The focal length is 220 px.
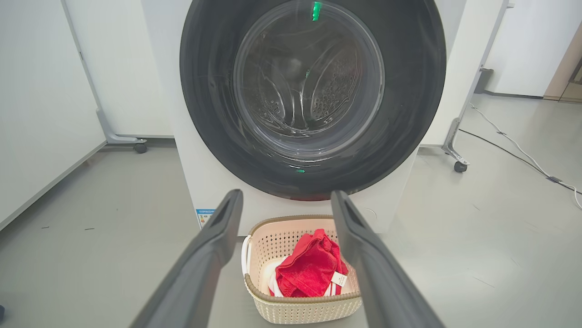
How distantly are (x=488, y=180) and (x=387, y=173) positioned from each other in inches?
37.92

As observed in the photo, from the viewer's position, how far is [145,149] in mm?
1190

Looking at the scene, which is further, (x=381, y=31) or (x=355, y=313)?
(x=355, y=313)

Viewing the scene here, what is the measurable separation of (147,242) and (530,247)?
1.250 metres

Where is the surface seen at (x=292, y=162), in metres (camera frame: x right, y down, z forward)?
(-0.001, -0.034, 0.508)

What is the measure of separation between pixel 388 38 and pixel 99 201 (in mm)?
1068

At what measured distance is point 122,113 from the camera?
1.067m

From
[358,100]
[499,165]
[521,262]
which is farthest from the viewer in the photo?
[499,165]

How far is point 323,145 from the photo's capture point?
1.744 ft

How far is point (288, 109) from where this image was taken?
0.505 m

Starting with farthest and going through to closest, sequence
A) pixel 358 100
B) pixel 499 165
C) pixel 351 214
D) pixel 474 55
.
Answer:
pixel 499 165 → pixel 474 55 → pixel 358 100 → pixel 351 214

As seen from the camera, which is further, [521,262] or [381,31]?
[521,262]

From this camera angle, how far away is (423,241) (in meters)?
0.721

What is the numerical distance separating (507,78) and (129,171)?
3974 millimetres

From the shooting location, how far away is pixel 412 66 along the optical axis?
0.393 meters

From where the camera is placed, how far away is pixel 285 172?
1.676 feet

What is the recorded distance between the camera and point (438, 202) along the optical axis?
35.19 inches

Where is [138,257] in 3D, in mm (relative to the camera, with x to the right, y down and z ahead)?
(-444, 231, 625)

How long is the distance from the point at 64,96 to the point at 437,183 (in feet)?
5.321

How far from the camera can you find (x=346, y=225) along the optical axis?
8.0 cm

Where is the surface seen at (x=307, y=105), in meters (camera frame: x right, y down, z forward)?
(0.034, -0.163, 0.500)

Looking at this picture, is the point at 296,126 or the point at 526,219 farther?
the point at 526,219

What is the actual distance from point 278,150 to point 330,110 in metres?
0.150
